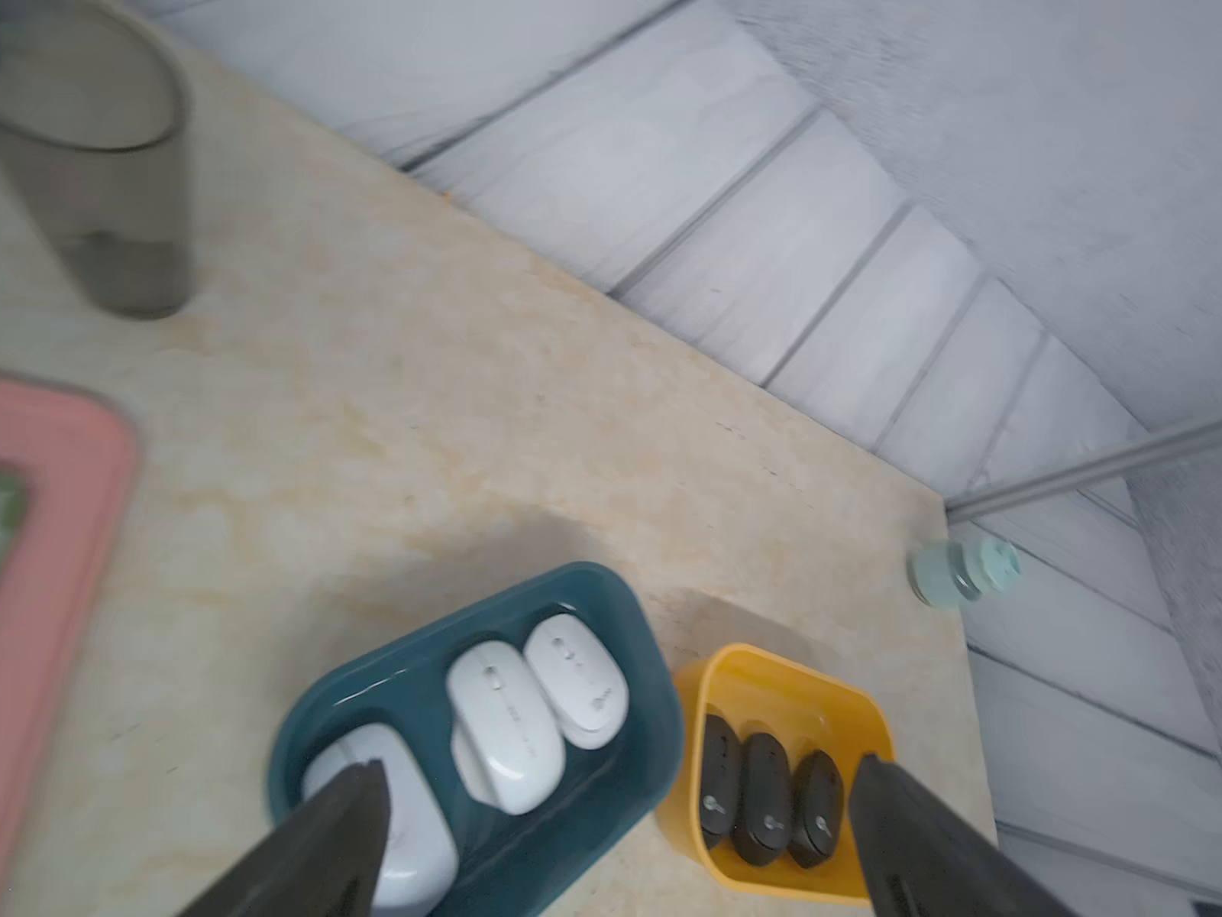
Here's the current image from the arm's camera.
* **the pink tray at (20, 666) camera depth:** 10 inches
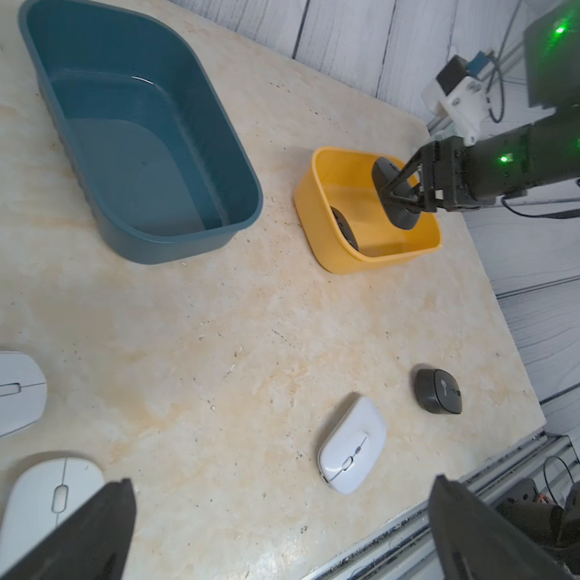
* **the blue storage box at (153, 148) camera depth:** 14 inches
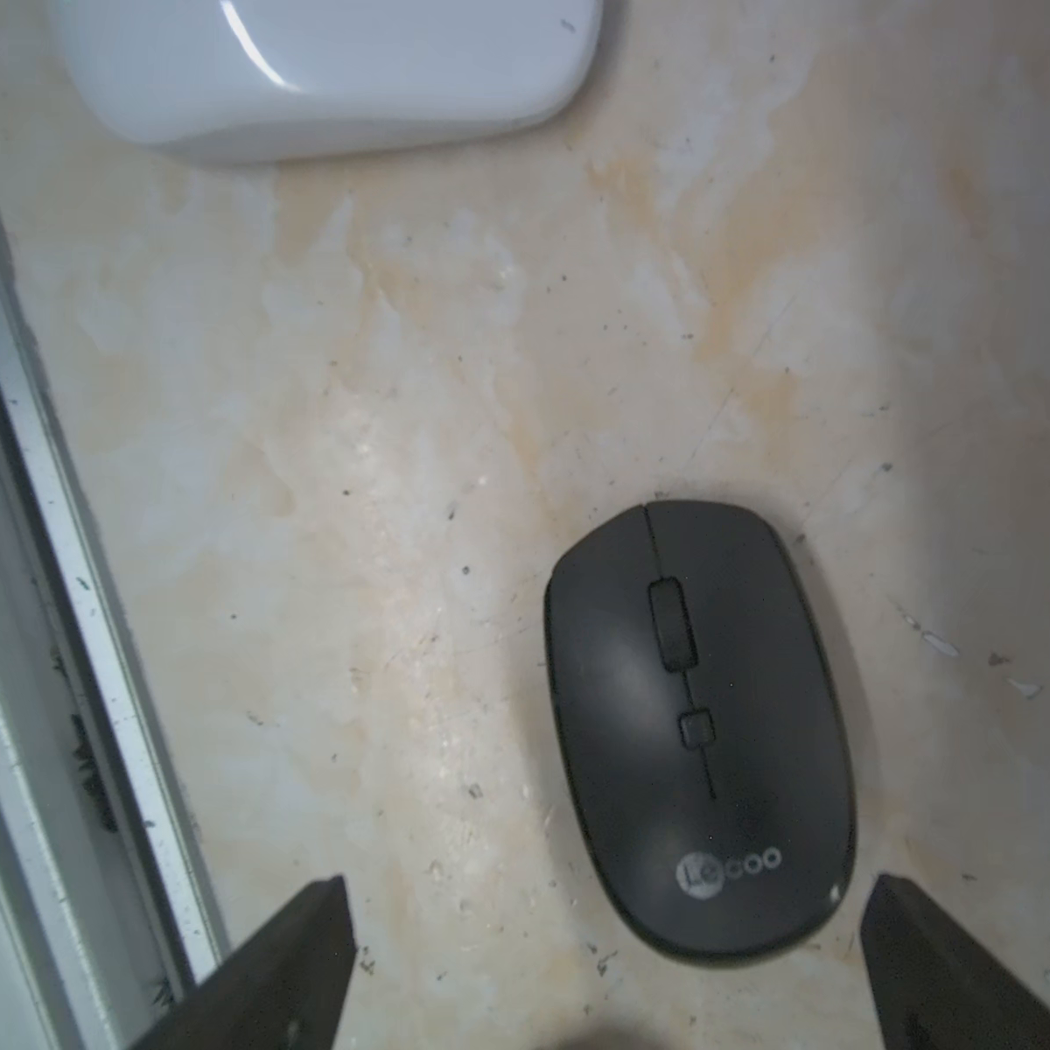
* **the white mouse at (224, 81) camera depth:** 4 inches
